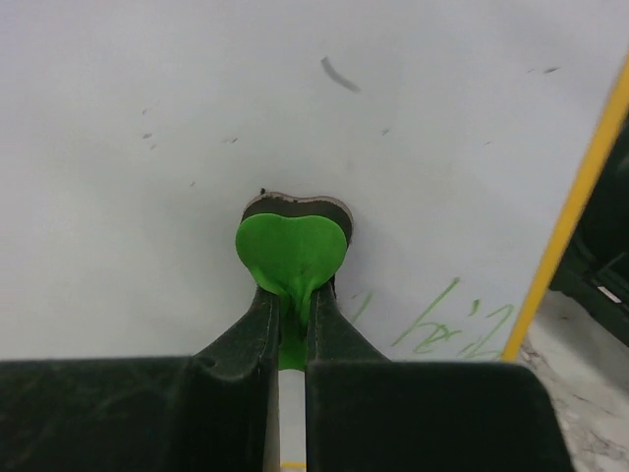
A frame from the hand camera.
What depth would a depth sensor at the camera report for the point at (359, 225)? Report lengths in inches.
5.4 inches.
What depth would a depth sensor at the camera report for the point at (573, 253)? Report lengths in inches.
7.2 inches.
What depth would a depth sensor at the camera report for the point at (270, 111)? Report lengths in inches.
4.8 inches.
